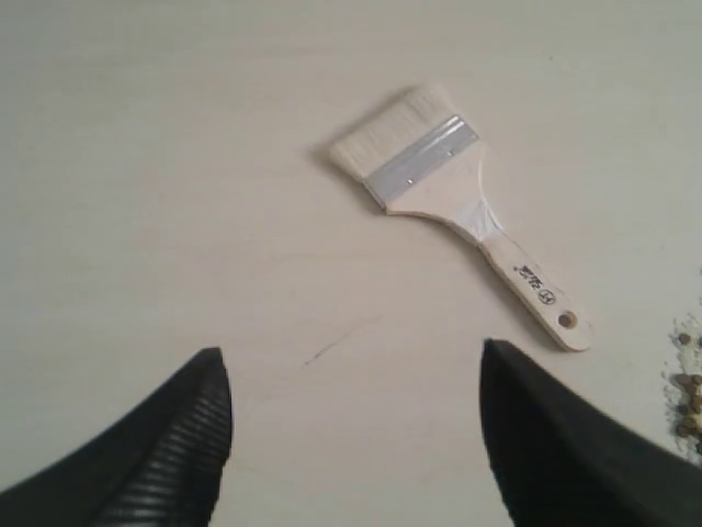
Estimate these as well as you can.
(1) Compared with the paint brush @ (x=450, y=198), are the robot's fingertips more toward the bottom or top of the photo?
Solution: Bottom
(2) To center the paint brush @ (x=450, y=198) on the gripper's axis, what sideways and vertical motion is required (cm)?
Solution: Right: 7.6 centimeters, then down: 4.4 centimeters
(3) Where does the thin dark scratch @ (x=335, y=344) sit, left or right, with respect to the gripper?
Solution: Left
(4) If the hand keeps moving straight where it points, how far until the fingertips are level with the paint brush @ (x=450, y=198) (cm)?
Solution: 29.7 centimeters
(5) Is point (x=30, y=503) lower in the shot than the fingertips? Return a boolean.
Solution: True
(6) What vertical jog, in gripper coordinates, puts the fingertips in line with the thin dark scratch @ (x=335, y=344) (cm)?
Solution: Down: 13.5 centimeters
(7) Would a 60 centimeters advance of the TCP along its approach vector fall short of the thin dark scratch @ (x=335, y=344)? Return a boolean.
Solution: False
